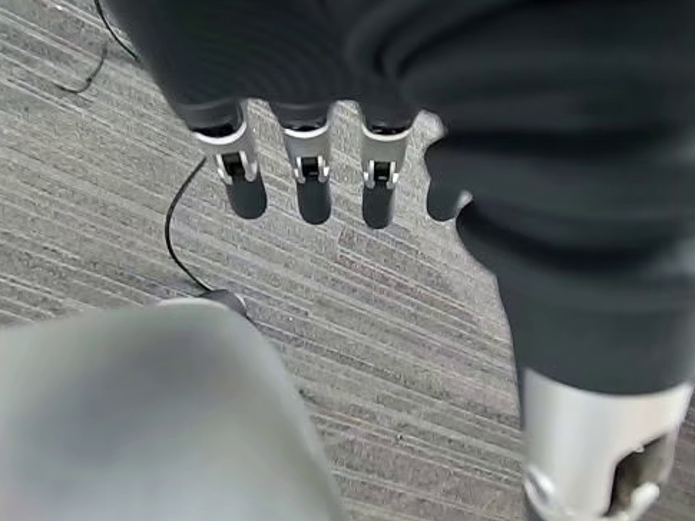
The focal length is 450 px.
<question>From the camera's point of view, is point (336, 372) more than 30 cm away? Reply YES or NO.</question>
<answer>YES</answer>
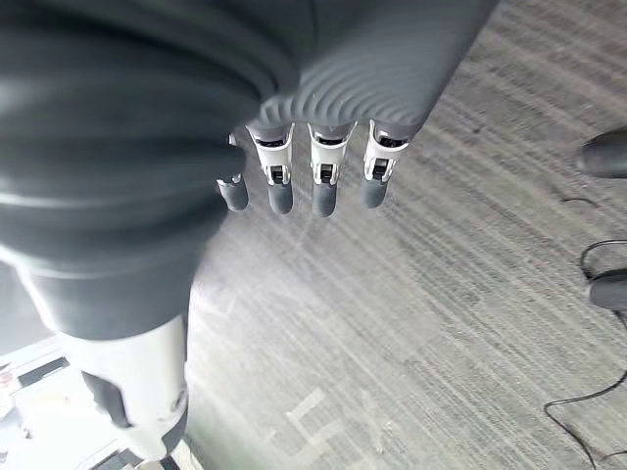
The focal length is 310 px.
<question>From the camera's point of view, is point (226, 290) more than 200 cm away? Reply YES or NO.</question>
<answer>NO</answer>
